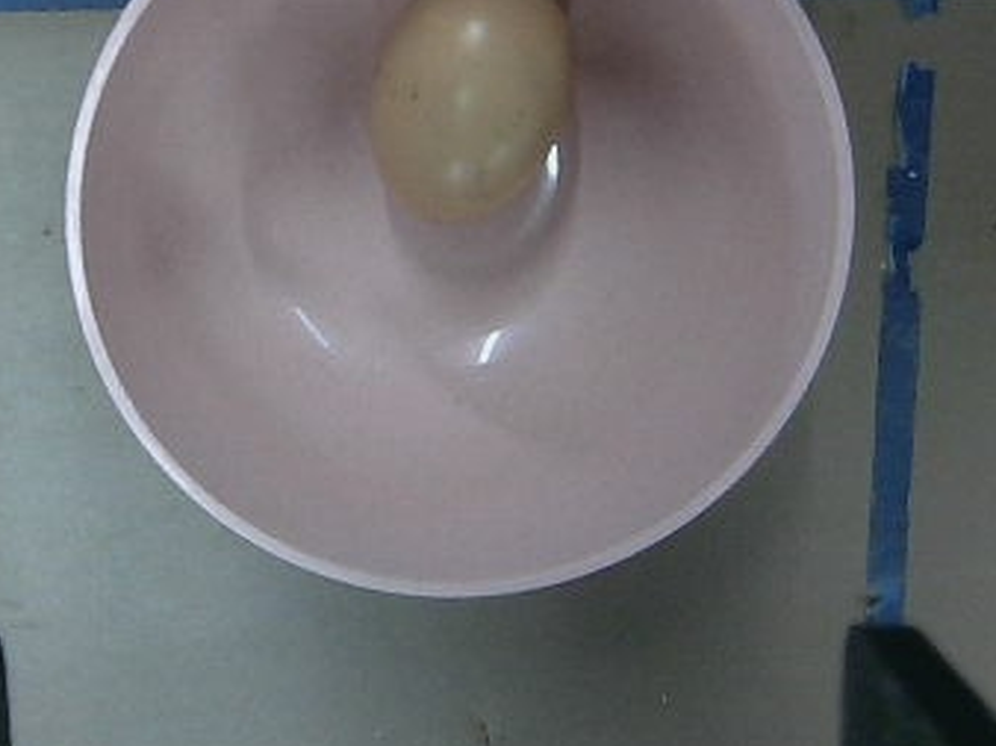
Is the egg left or right of the fingertips from this viewpoint?
=> right
In the image, does the egg appear up or down from the pink bowl seen at (x=414, y=408)?
=> up
